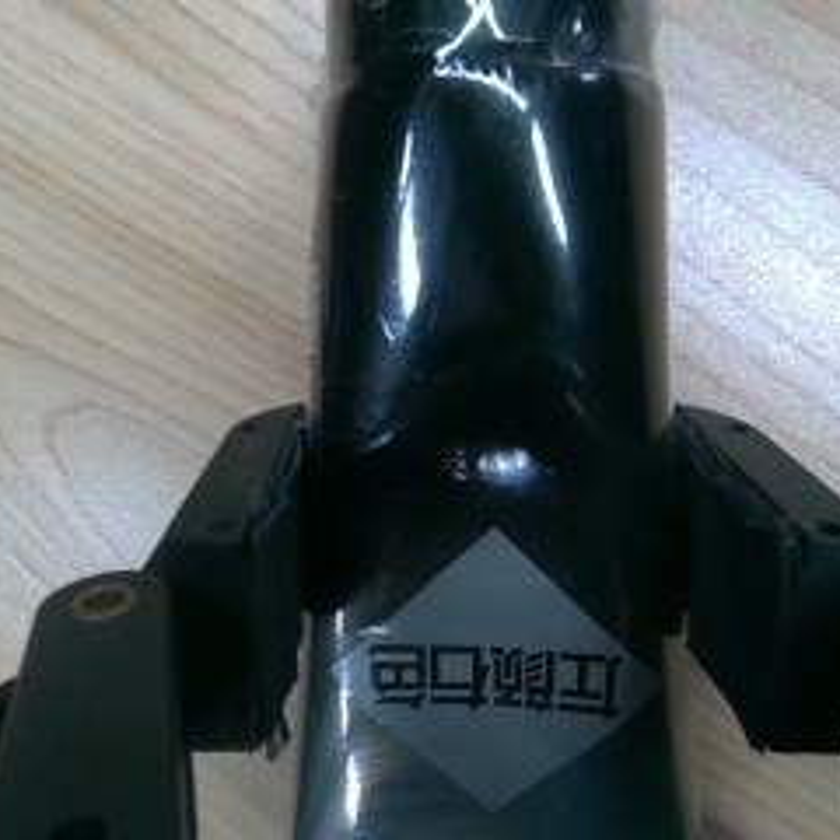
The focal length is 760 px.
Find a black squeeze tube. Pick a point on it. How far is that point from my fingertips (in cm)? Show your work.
Where the fingertips would meet: pixel (482, 463), depth ≈ 11.2 cm
Black squeeze tube: pixel (491, 180), depth ≈ 7.7 cm
Forward = object depth − fingertip depth = 7.7 − 11.2 = -3.5 cm
Right of the fingertips ≈ -0.2 cm
Down from the fingertips ≈ -3.1 cm
Distance = √(forward² + right² + down²) = √((-3.5)² + (-0.2)² + (-3.1)²) = 4.7 cm
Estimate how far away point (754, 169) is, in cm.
10.6
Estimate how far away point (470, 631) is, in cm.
7.8
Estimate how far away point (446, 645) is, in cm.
7.8
